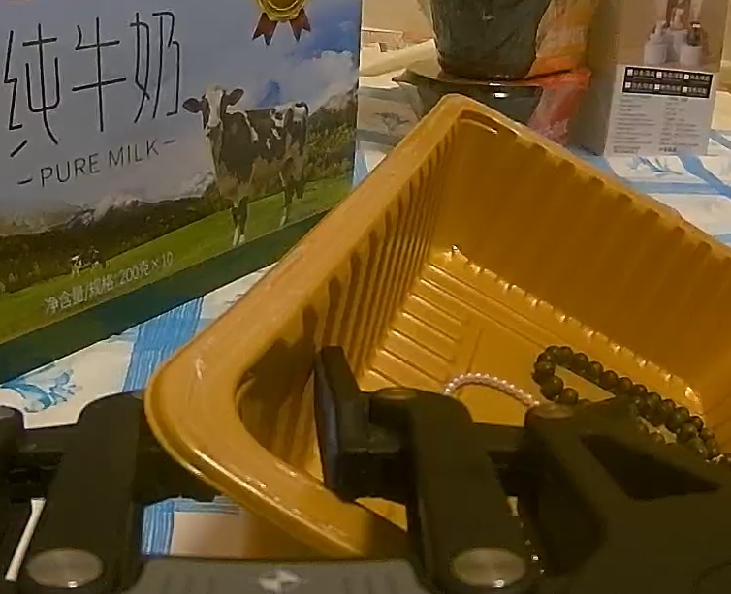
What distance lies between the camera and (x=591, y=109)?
659mm

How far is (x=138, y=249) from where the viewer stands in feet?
1.086

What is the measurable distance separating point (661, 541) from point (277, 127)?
1.132ft

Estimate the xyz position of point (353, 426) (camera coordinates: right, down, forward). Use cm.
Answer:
(-0.2, 2.1, 11.4)

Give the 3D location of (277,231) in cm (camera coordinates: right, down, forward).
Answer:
(-5.0, -3.8, 41.2)

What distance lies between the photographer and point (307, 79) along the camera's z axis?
38.5 cm

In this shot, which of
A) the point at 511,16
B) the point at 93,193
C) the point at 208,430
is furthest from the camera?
the point at 511,16

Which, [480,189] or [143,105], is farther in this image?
[480,189]

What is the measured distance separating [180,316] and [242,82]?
0.123 metres

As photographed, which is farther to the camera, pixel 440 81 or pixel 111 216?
pixel 440 81

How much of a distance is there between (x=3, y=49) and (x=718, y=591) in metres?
0.274

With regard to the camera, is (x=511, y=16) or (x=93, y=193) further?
(x=511, y=16)

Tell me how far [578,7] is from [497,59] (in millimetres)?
101

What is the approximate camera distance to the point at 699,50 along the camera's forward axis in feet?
2.067

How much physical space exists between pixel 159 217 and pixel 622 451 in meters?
0.288

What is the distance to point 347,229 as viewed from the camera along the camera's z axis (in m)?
0.195

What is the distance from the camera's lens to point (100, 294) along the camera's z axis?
32.2cm

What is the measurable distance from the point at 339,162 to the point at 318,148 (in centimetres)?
2.4

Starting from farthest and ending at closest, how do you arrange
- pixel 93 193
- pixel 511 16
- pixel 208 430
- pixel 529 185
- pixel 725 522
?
pixel 511 16, pixel 529 185, pixel 93 193, pixel 208 430, pixel 725 522

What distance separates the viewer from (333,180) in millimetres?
436

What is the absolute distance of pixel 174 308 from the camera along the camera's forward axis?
1.198 ft

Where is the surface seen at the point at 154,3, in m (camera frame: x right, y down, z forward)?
(-0.091, -0.127, 0.285)

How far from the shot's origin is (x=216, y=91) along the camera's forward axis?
0.334 metres
